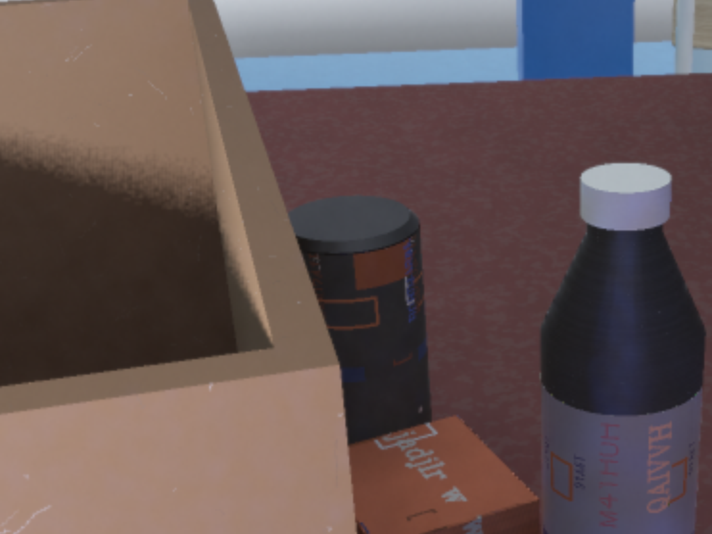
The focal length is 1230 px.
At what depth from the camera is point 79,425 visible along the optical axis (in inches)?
8.65

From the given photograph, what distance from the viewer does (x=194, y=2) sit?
1.759 feet

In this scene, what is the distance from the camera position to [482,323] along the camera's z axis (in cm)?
73.9

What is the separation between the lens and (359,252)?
21.41 inches

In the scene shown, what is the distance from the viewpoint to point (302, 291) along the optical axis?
0.255 m

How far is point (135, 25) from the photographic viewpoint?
1.845 ft

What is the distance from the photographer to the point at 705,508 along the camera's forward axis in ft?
1.779
